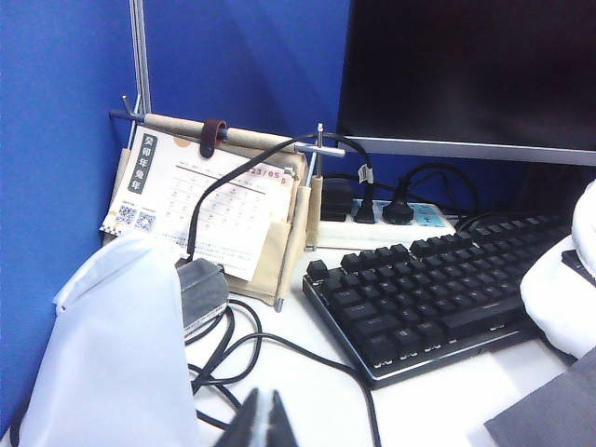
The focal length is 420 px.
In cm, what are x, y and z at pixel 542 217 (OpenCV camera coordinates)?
(29.6, -0.9, 53.2)

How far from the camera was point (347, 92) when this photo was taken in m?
0.422

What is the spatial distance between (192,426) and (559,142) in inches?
17.52

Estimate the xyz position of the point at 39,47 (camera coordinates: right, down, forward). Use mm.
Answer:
(-189, -126, 300)

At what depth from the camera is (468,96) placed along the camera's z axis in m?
0.427

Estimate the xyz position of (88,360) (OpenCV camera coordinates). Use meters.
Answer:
(-0.142, 0.089, 0.277)

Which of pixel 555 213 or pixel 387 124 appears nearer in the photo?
pixel 387 124

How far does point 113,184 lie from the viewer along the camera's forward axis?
0.455m

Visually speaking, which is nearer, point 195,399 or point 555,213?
point 195,399

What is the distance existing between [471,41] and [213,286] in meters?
0.331

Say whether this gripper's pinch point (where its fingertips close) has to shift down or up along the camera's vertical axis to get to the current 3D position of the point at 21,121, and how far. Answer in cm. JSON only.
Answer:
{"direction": "up", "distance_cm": 10.6}

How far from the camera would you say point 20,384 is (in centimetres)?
28.8

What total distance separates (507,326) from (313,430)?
0.659 feet

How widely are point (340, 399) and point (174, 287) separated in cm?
15.3

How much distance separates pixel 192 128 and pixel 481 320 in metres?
0.323

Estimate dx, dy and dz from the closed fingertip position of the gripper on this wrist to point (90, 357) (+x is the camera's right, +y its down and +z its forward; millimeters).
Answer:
(-132, 49, 185)

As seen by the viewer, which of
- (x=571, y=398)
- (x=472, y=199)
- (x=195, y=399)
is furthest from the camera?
(x=472, y=199)

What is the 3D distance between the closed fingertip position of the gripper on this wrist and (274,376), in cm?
25.3

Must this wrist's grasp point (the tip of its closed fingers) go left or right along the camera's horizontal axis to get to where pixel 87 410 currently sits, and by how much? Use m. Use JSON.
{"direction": "left", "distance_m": 0.120}

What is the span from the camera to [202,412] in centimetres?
30.1

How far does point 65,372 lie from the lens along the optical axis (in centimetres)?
26.9

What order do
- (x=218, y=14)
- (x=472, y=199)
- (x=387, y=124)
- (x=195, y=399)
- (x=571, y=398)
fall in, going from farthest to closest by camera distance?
(x=472, y=199) → (x=218, y=14) → (x=387, y=124) → (x=195, y=399) → (x=571, y=398)

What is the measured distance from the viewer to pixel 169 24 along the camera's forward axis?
0.523m

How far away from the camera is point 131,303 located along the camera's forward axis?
0.318 metres

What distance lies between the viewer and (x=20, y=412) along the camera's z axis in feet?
0.935

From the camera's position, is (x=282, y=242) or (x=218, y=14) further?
(x=218, y=14)

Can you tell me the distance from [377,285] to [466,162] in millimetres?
277
